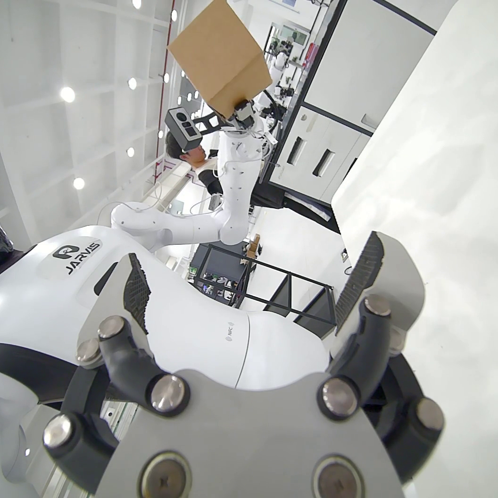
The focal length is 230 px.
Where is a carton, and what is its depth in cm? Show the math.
Location: (221, 61)
Edge pixels: (191, 81), (251, 36)
Size in pixels = sqrt((251 - 191)^2 + (81 - 36)^2) = 75 px
Physical size ≈ 8.1 cm
Distance = focal length * physical size / size in pixels = 230 * 8.1 / 75 = 24.8 cm
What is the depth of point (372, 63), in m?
0.713
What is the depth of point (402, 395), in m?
0.064
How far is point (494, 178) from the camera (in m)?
0.275
